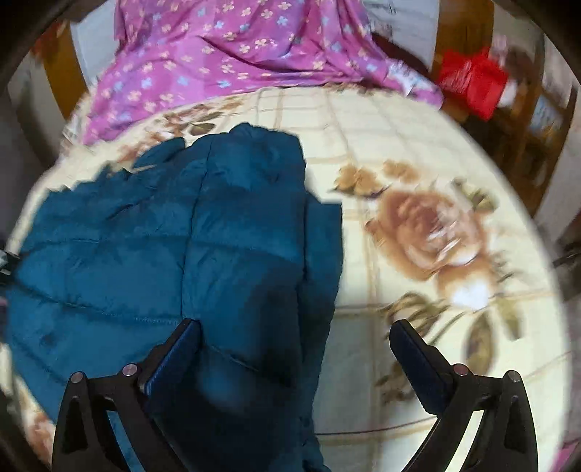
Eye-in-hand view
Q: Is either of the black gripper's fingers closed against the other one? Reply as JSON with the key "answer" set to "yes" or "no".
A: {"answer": "no"}
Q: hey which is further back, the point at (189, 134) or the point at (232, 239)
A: The point at (189, 134).
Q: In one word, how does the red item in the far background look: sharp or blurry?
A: Blurry
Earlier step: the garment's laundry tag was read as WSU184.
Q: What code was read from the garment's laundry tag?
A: The code was WSU184
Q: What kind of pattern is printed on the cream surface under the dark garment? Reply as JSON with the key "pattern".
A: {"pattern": "floral"}
